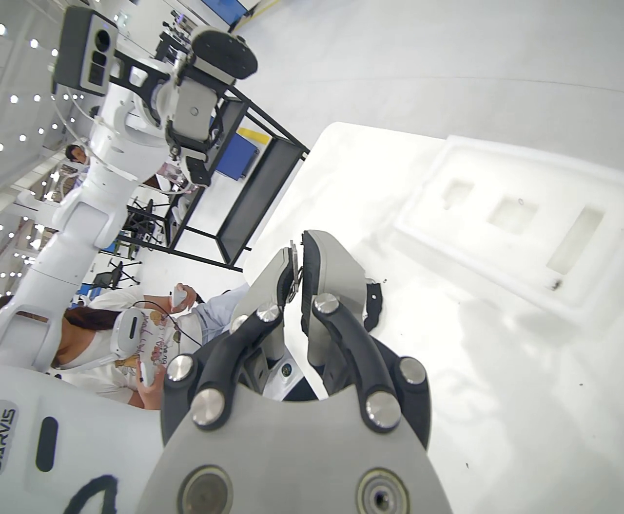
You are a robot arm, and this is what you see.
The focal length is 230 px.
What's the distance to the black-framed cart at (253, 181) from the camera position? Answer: 57.5 in
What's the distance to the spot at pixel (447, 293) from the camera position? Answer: 15.4 in
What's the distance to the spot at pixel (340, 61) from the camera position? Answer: 75.2 in
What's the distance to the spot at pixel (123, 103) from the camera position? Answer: 11.9 in
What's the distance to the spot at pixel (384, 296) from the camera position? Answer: 18.3 in
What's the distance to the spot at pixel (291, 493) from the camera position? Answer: 1.7 in
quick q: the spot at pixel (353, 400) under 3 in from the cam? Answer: yes
